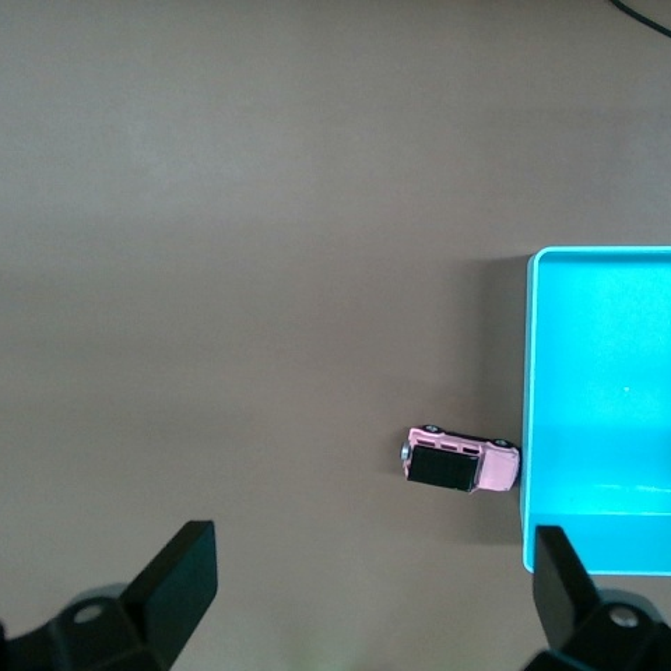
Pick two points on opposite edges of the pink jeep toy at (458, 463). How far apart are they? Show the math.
True span ≈ 5.4 cm
Edge pixels: (454, 489), (464, 435)
Span in the image = √((464 - 454)² + (489 - 435)²) = 55 px
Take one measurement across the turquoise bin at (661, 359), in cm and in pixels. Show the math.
True span ≈ 31.0 cm
Edge pixels: (661, 575), (670, 248)
Span in the image = √((670 - 661)² + (575 - 248)²) = 327 px
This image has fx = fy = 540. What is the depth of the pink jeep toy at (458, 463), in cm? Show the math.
Distance = focal length × true span / span in the image = 540 × 5.4 / 55 = 53.0 cm
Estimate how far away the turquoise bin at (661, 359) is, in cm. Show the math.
Distance = focal length × true span / span in the image = 540 × 31.0 / 327 = 51.2 cm
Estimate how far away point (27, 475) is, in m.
0.614
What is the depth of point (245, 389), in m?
0.578
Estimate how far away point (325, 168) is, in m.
0.531
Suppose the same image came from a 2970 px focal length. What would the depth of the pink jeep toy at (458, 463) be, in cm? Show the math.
Distance = focal length × true span / span in the image = 2970 × 5.4 / 55 = 291.6 cm
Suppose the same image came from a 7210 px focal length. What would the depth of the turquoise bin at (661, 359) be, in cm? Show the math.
Distance = focal length × true span / span in the image = 7210 × 31.0 / 327 = 683.5 cm
